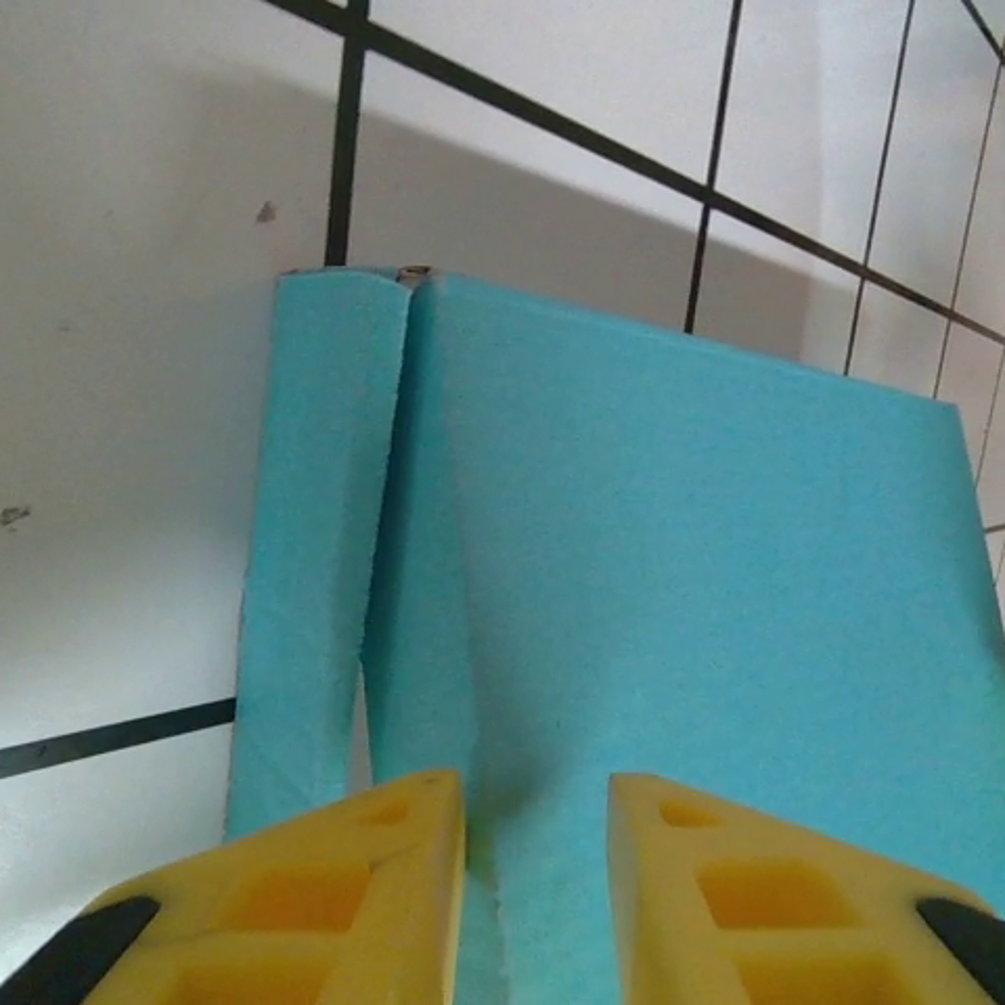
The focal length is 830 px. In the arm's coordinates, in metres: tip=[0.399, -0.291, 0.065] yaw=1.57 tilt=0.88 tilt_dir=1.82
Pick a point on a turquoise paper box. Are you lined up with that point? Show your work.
Turquoise paper box: pixel (691, 608)
Spot straight below the gripper: (481, 782)
Error right in the image ≈ 0.048 m
Error up in the image ≈ 0.007 m
Image right, in the arm's axes = (cos(yaw), sin(yaw)) = (cos(1.57), sin(1.57)) = (0.001, 1.000)
Image up, in the arm's axes = (-sin(yaw), cos(yaw)) = (-1.000, 0.001)
Move = error right × image right + error up × image up = 0.048 × (0.001, 1.000) + 0.007 × (-1.000, 0.001) = (-0.007, 0.048) m
Goal = tip + move = (0.399, -0.291) + (-0.007, 0.048) = (0.392, -0.243) m
Distance to move = √((-0.007)² + 0.048²) = 0.049 m
Lined up (within 0.02 m)? 0.049 ≥ 0.02, so no
